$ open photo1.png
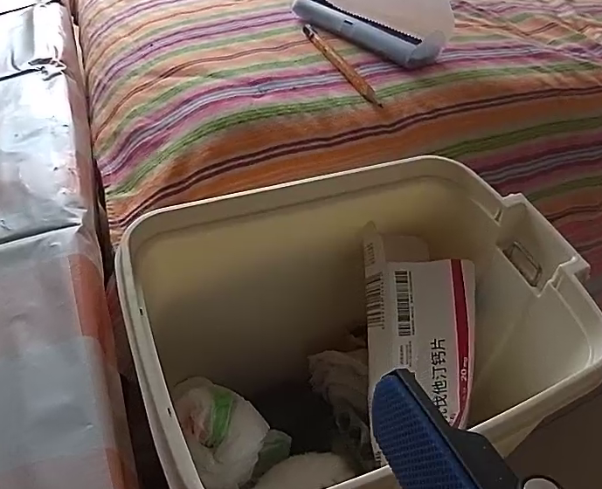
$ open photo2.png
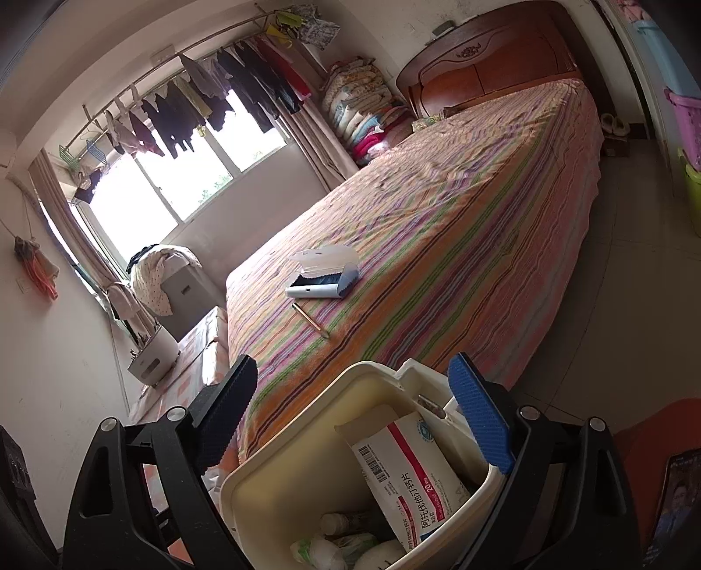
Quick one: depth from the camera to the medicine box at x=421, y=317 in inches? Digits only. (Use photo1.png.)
11.9

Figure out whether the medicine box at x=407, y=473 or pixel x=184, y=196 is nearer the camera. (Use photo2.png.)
medicine box at x=407, y=473

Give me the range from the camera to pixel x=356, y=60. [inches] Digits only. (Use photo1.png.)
17.2

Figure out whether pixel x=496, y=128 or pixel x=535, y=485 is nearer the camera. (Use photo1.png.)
pixel x=535, y=485

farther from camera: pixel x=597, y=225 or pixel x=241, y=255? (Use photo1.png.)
pixel x=597, y=225

